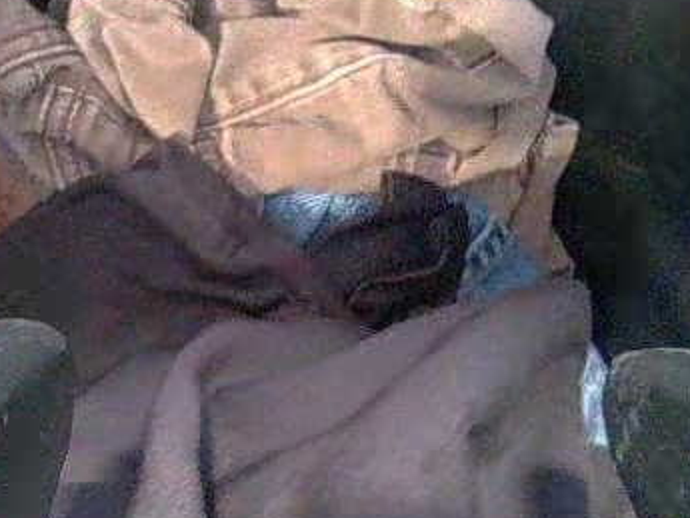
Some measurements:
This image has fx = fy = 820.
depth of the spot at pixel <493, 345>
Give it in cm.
18.1cm
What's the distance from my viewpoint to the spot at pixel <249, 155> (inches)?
8.7in
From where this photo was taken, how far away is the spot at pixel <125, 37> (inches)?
8.4in
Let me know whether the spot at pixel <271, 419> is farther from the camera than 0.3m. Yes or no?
no
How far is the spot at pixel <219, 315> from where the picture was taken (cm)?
20.7cm
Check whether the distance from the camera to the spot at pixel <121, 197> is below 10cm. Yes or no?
no
